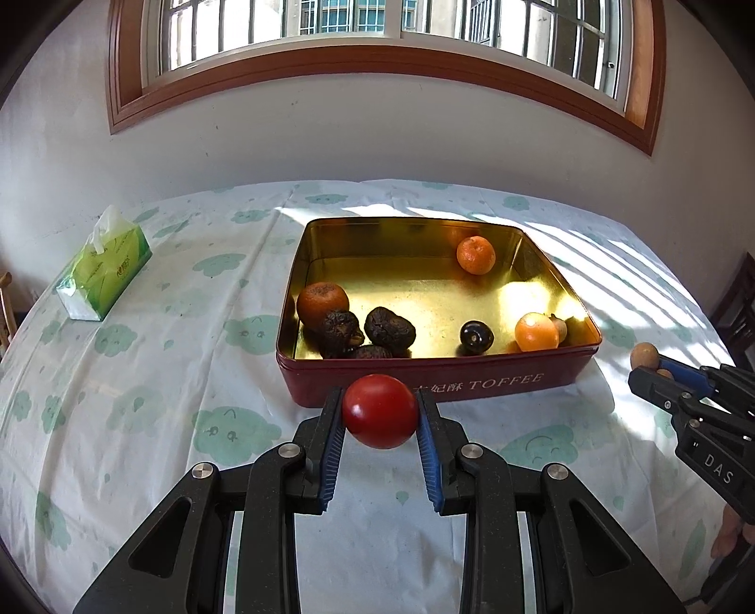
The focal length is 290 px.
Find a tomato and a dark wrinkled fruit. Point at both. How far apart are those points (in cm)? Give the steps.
Tomato: pixel (381, 412), depth ≈ 9.9 cm
Dark wrinkled fruit: pixel (386, 329), depth ≈ 20.2 cm
Difference across the image ≈ 2.6 cm
Depth difference = 20.2 − 9.9 = 10.3 cm
Total distance = √(difference across the image² + depth difference²) = √(2.6² + 10.3²) = 10.6 cm
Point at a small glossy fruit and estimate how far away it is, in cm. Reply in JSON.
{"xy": [536, 333], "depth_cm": 20.8}
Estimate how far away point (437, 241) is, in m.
0.305
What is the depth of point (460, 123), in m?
0.513
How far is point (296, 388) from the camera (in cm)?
17.2
